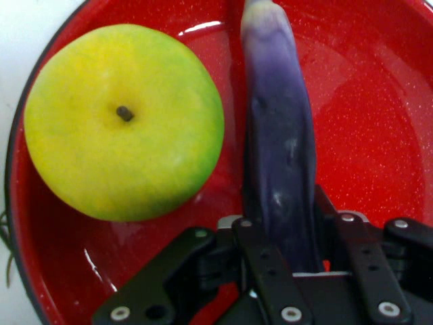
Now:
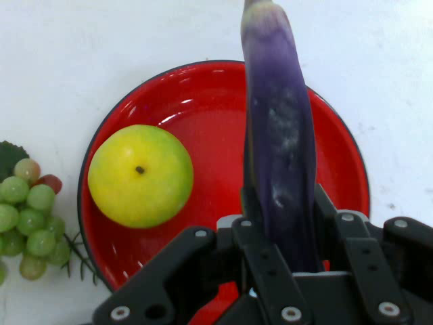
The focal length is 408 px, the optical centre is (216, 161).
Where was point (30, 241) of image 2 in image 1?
out of view
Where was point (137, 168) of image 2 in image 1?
[120, 111]
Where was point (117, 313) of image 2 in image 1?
on the gripper
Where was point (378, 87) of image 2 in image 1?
out of view
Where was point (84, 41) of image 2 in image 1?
out of view
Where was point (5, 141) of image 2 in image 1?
out of view
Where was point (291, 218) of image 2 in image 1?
moved
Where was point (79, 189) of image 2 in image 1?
[12, 132]
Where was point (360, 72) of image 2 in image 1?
out of view
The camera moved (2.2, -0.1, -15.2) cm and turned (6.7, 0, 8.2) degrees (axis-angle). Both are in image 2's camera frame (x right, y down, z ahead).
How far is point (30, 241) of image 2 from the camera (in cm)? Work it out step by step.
Match in image 1: out of view, so can't triangulate
Depth ≈ 31.3 cm
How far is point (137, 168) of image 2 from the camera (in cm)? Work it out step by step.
Match in image 1: (120, 111)
Lens distortion: small
Without the rotation = (120, 111) rotated by (-6.7, 0, -8.2) degrees = (118, 173)
Shift in x = 118 − 137 = -19 px
Pixels from centre = 118 − 216 = -98 px
Depth = (focal length × move right − pixels from centre × move ahead) ÷ shift = (408 × 2.2 − (-98) × (-15.2)) ÷ (-19) = (897.6 − 1489.6) ÷ (-19) = -592 ÷ (-19) = 31.2 cm
